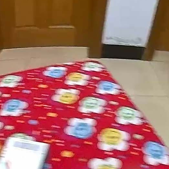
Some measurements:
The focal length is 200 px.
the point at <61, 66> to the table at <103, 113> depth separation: 104 mm.
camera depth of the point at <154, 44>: 1565 mm.
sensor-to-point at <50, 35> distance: 1673 mm.
